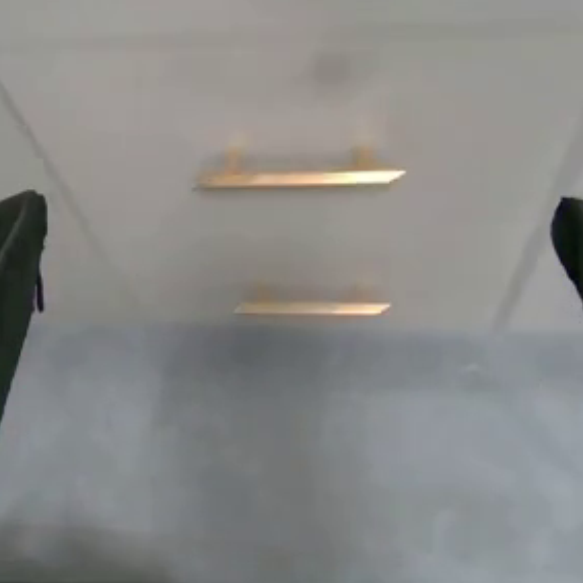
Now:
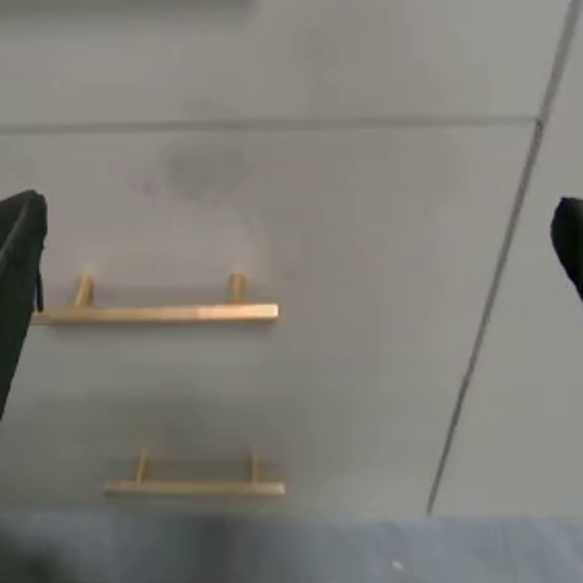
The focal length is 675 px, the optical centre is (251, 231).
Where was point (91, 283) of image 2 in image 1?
[239, 154]
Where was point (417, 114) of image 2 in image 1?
[518, 20]
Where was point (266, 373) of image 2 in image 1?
[374, 221]
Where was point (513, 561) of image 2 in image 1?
[569, 369]
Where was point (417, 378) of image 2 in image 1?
[499, 224]
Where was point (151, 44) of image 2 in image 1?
out of view
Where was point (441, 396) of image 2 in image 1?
[519, 238]
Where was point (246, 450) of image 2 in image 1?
[351, 280]
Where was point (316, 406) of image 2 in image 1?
[412, 246]
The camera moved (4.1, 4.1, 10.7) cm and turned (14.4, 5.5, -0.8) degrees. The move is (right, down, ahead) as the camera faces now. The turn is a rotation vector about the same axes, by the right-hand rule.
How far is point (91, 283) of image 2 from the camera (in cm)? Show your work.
Same point in image 1: (239, 154)
Lens distortion: small
With the camera's turn undone = (239, 154) rotated by (-14.4, -5.5, 0.8) degrees = (173, 324)
Disparity in x = 173 - 91 = 82 px
Pixels from centre = 173 - 251 = -78 px
Depth = (focal length * move right - pixels from centre * move ahead) / disparity = (675 * 4.1 - (-78) * 10.7) / 82 = (2767.5 - (-834.6)) / 82 = 3602.1 / 82 = 43.9 cm
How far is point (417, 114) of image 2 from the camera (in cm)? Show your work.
Same point in image 1: (518, 20)
Lens distortion: small
With the camera's turn undone = (518, 20) rotated by (-14.4, -5.5, 0.8) degrees = (437, 203)
Disparity in y = 203 - 114 = 89 px
Pixels from centre = 203 - 231 = -28 px
Depth = (focal length * move down - pixels from centre * move ahead) / disparity = (675 * 4.1 - (-28) * 10.7) / 89 = (2767.5 - (-299.6)) / 89 = 3067.1 / 89 = 34.5 cm
